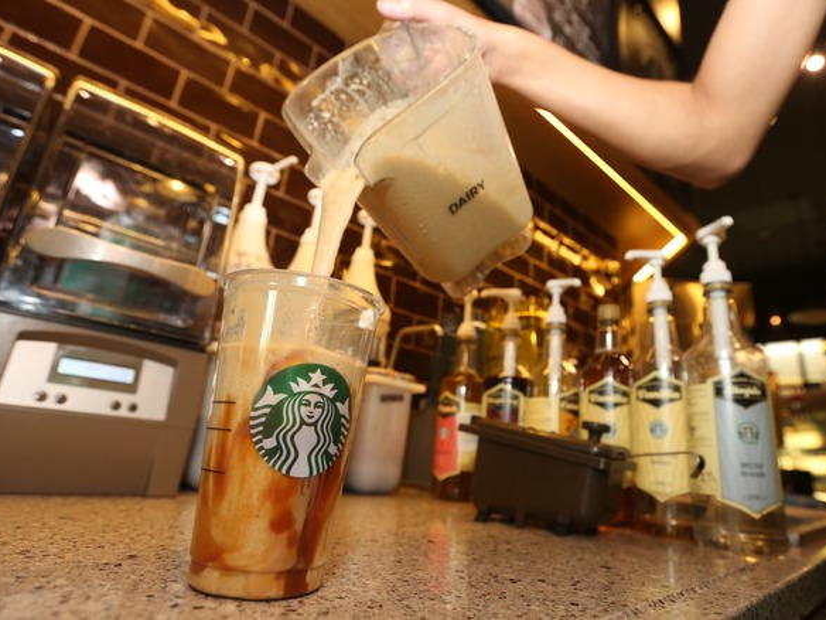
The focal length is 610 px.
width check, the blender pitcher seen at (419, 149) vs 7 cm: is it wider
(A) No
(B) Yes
(B)

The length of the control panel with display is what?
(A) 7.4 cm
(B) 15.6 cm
(B)

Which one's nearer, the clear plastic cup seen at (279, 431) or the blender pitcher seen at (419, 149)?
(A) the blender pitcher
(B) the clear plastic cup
(B)

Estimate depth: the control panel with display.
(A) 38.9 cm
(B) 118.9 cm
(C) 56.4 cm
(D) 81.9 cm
(C)

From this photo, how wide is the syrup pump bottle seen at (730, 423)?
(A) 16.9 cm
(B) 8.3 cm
(B)

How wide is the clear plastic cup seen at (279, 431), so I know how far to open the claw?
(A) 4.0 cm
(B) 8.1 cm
(B)

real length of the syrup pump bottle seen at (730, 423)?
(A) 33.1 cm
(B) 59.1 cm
(A)

